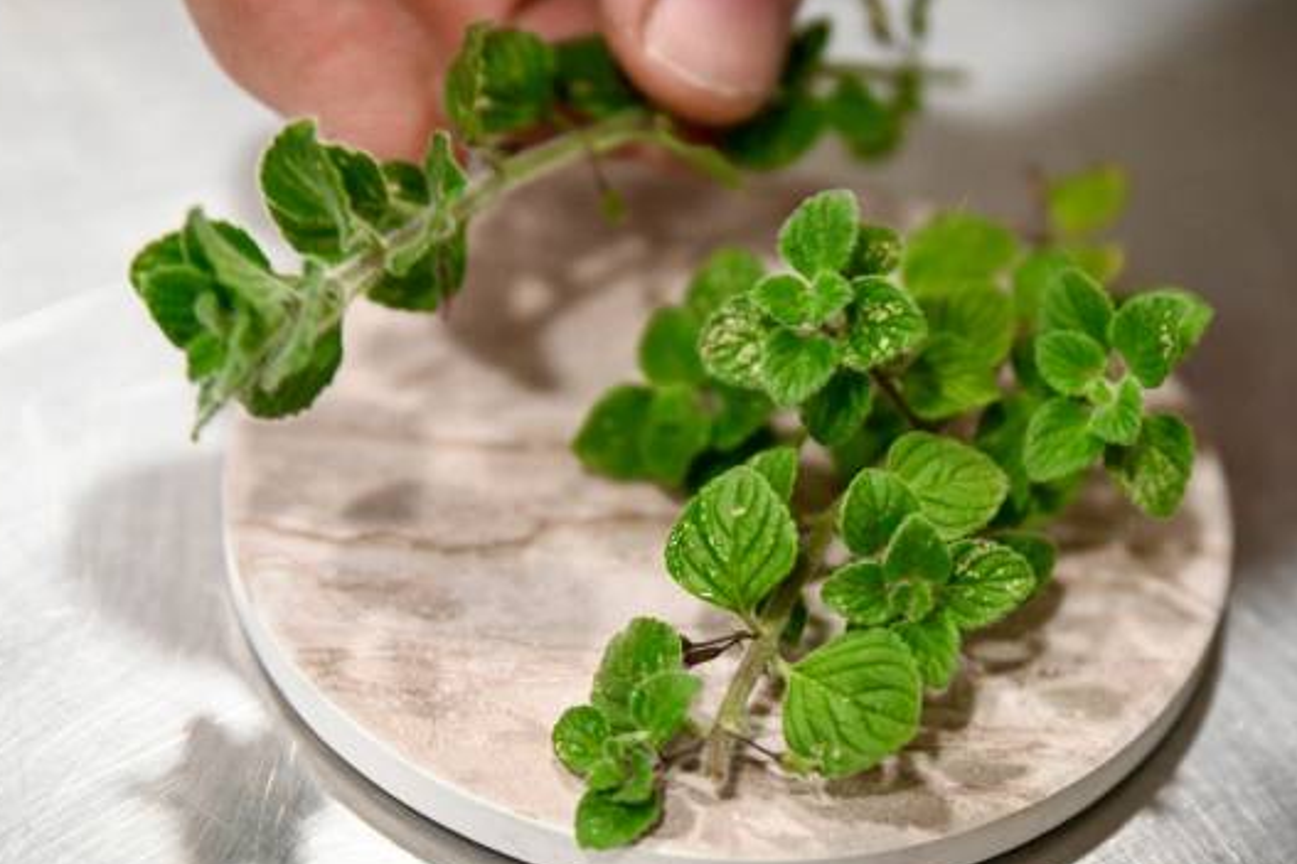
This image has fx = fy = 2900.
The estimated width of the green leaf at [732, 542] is 1.3 centimeters.
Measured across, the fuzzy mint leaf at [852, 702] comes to 1.3 centimeters.
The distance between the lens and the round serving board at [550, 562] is 31.5 centimeters.
